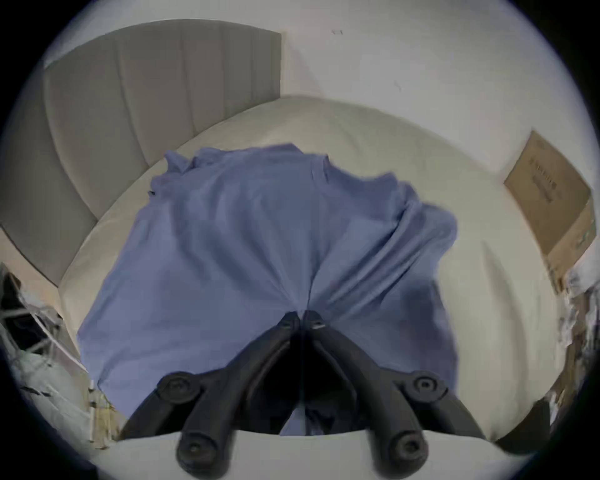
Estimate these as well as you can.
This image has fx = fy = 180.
In terms of depth, which comes first from the camera: the spot at pixel (208,230) or the spot at pixel (203,102)?
spot at pixel (208,230)
Is it the case that the spot at pixel (426,156) is closer to the camera than the spot at pixel (160,263)? Return a boolean.
False
Of the two, the spot at pixel (449,266) and the spot at pixel (172,137), which is closest to the camera?
spot at pixel (449,266)
Work out how far the spot at pixel (442,273) is from the camera's viewpoint. Measure in m. Roughly is fine. Leave out the unit.
0.18
Estimate the real-world distance between the spot at pixel (208,230) and the spot at pixel (160,263). Measure in m. Roughly is fine. Leave out the unit.
0.06
Report the point-to-point distance between the spot at pixel (426,156) and the spot at pixel (203,102). Measure in m. Roughly is fine. Leave out the unit.
0.67
